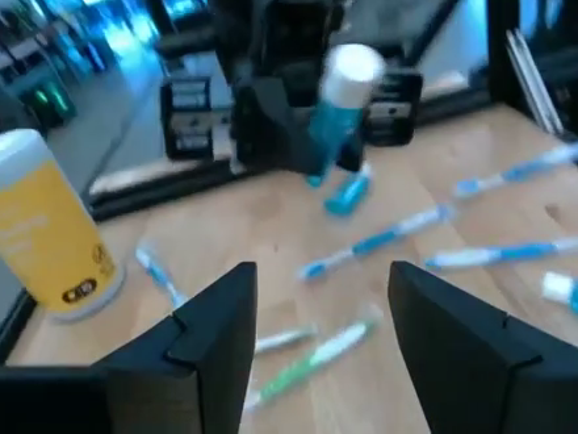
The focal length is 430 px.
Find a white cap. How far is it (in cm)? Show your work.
Location: (355, 65)
Endpoints: (348, 108), (359, 45)
Span in the image = √((359 − 348)² + (108 − 45)²) = 64 px
Physical span ≈ 2.8 cm
Distance = focal length × physical span / span in the image = 430 × 2.8 / 64 = 18.8 cm
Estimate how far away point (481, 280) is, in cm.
39.7
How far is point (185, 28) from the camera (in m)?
1.14
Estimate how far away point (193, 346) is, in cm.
6.4
